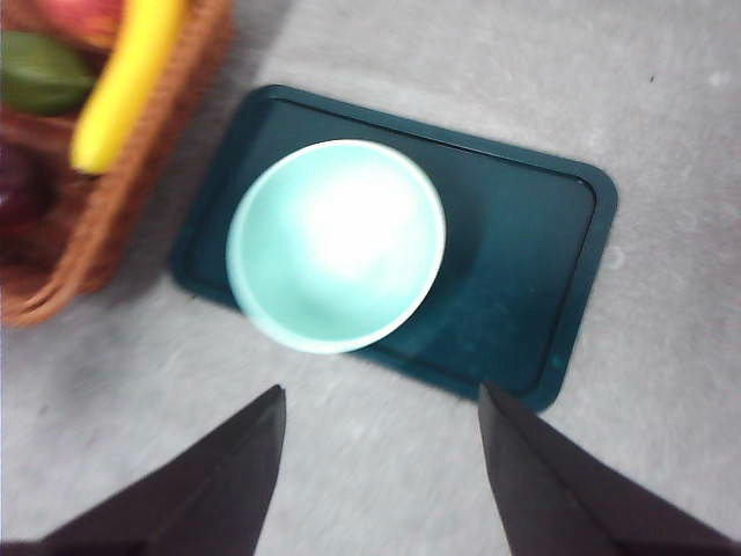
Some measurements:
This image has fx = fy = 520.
Input: Horizontal direction for moving the dull green fruit at (x=48, y=80) to the teal bowl at (x=336, y=242)? (left/right)
Output: Right
Input: Is the teal bowl at (x=336, y=242) narrow enough to go between the gripper's fingers at their full opening of 7 centimeters? Return a boolean.
Output: False
Input: Moving the teal bowl at (x=336, y=242) toward the yellow banana at (x=153, y=22): is that a move to the left or to the right in this view?
Output: Left
Input: Camera directions only: what left/right, up/down and forward/back move takes the brown wicker basket at (x=65, y=257) to the teal bowl at (x=336, y=242)? Use centimetres. Round it.
Output: Right 15 centimeters / up 1 centimeter / forward 4 centimeters
